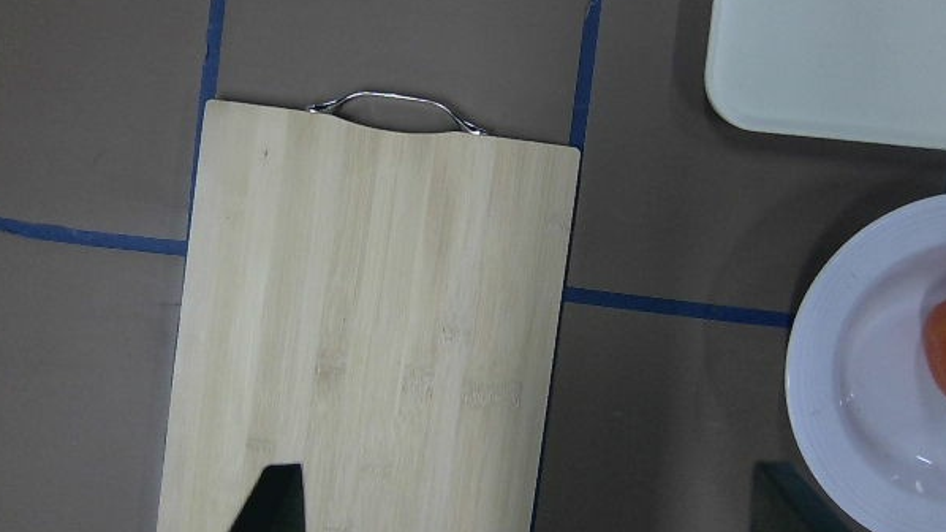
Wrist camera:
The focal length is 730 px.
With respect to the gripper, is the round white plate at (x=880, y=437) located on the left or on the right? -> right
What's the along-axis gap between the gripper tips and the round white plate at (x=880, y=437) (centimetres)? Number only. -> 29.5
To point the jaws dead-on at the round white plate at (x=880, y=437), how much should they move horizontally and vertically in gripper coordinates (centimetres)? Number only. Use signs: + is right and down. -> (24.9, 11.5)
